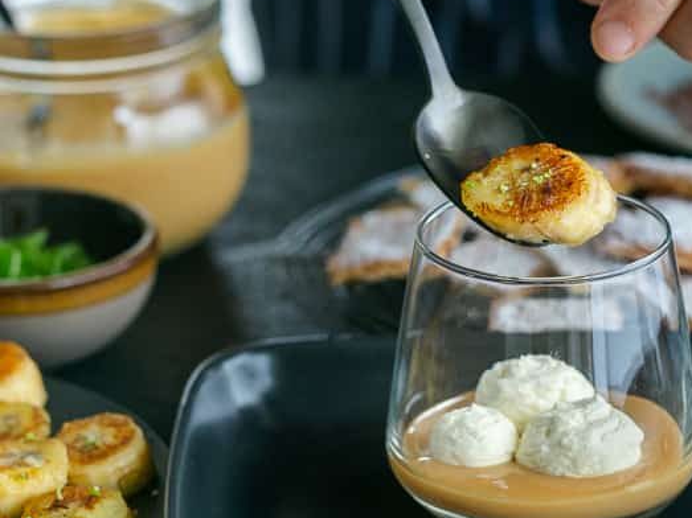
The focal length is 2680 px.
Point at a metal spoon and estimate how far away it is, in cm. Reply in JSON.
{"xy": [449, 106], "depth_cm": 82.4}
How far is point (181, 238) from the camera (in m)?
0.917
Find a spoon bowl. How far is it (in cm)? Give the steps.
Position in the image: (469, 136)
Edges: (421, 161), (521, 111)
Apparent span = √((521 − 421)² + (161 − 111)²) = 112 px
True span ≈ 3.5 cm
Distance = focal length × true span ÷ apparent span = 2680 × 3.5 ÷ 112 = 83.8 cm
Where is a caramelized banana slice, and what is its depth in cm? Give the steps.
Position in the image: (540, 196)
Edges: (462, 186), (617, 205)
Apparent span = √((617 − 462)² + (205 − 186)²) = 156 px
True span ≈ 4.3 cm
Distance = focal length × true span ÷ apparent span = 2680 × 4.3 ÷ 156 = 73.9 cm
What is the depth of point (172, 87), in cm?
92.3
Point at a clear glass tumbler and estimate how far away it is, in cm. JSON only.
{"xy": [569, 332], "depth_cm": 70.7}
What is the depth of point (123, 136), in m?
0.915
